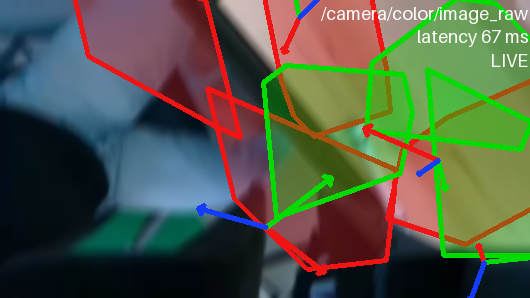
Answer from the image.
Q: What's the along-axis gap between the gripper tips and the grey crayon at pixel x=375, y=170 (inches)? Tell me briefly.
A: Around 1.8 in to go.
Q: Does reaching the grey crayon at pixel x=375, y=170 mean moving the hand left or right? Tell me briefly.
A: Right for the grey crayon at pixel x=375, y=170.
